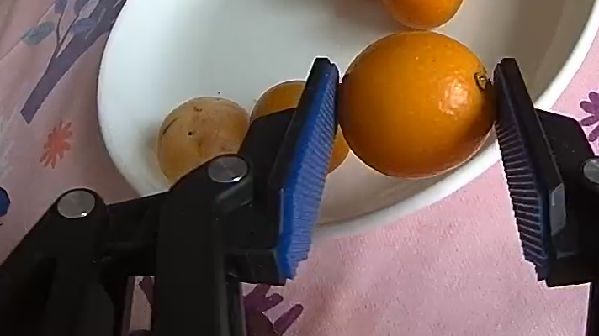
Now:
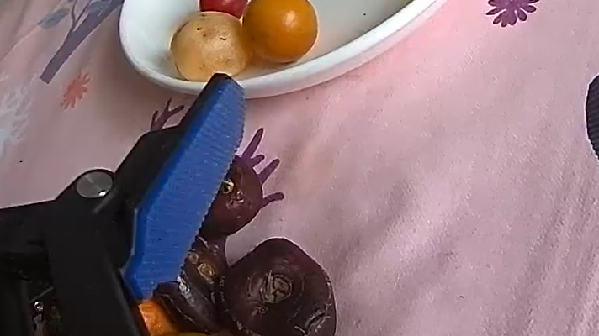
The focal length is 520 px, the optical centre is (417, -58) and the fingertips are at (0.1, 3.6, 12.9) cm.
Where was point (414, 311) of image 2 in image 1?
out of view
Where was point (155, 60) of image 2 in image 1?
[141, 138]
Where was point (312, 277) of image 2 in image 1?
out of view
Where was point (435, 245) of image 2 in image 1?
out of view
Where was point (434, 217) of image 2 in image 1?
out of view
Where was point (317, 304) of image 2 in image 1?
out of view
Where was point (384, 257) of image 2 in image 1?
out of view
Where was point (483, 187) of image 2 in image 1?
out of view
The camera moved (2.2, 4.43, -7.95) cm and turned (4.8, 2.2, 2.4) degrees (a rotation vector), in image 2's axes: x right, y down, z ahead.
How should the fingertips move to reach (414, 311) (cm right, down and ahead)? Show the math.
In image 1: out of view, so can't triangulate
Estimated depth ≈ 14.2 cm
Right of the camera ≈ -0.1 cm
Down from the camera ≈ 12.4 cm
From the fingertips = (right, down, depth) - fingertips = (-0.1, 12.4, 14.2) - (0.1, 3.6, 12.9) = (-0.2, 8.8, 1.3) cm
Between the fingers? no
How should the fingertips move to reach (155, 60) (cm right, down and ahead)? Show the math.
In image 1: (141, 138)
Lens distortion: too large to triangulate
Estimated depth ≈ 26.0 cm
Right of the camera ≈ -14.8 cm
Down from the camera ≈ 6.6 cm
From the fingertips = (right, down, depth) - fingertips = (-14.8, 6.6, 26.0) - (0.1, 3.6, 12.9) = (-14.9, 3.0, 13.1) cm
Between the fingers? no
